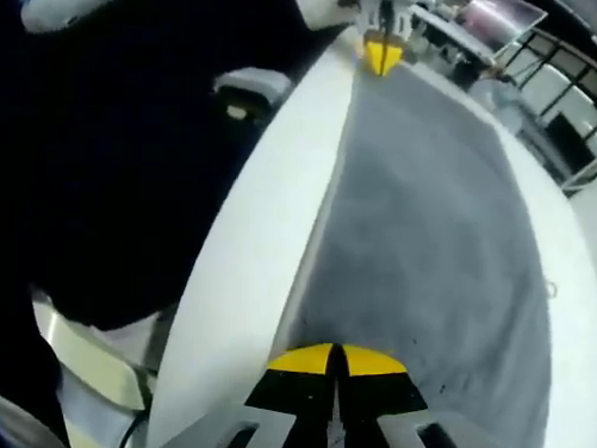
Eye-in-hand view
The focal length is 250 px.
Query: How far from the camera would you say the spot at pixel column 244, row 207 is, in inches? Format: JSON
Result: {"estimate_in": 5.8}
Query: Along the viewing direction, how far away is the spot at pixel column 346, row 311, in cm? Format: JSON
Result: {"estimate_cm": 13.1}
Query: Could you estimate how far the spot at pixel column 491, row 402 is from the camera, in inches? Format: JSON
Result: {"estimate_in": 4.6}
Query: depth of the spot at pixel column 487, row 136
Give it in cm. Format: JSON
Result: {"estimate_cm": 36.8}
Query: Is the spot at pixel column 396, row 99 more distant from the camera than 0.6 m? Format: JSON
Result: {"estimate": false}
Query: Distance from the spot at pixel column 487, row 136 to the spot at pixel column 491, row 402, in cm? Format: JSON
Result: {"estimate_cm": 46.0}
